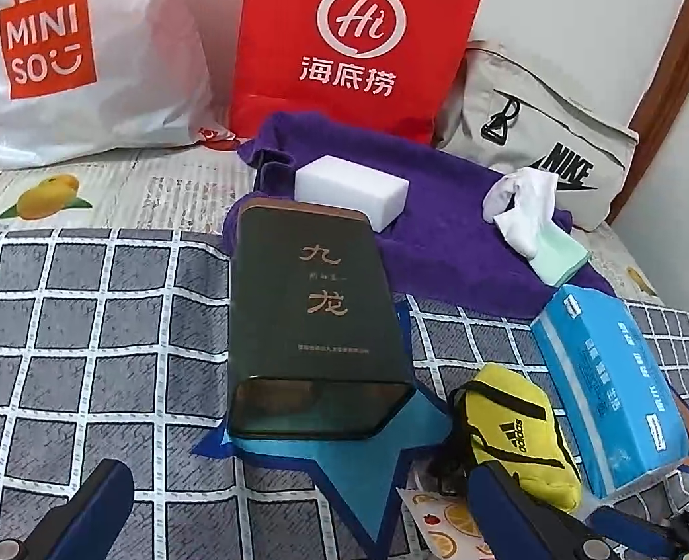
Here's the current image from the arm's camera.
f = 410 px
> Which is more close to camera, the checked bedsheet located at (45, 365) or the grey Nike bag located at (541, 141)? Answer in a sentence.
The checked bedsheet is closest.
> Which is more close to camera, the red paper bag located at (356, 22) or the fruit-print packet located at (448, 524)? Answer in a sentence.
The fruit-print packet is closest.
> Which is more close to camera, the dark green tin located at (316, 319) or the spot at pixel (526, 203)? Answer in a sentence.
The dark green tin located at (316, 319) is closest.
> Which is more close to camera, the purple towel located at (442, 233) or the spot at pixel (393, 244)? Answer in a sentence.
The spot at pixel (393, 244) is closest.
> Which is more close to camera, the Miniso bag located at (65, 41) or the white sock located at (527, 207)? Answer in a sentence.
The Miniso bag is closest.
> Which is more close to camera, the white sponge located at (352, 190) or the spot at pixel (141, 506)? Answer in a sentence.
The spot at pixel (141, 506) is closest.
